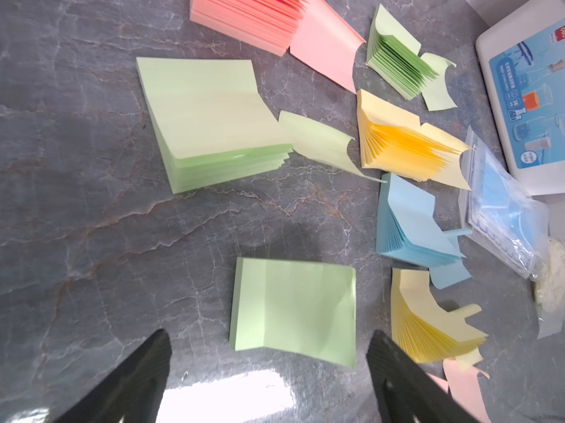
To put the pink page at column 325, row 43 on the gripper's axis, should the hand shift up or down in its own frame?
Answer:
up
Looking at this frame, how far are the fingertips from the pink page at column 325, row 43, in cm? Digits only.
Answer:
24.4
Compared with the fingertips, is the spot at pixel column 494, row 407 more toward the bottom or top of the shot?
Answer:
bottom
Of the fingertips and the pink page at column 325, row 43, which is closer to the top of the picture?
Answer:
the pink page at column 325, row 43
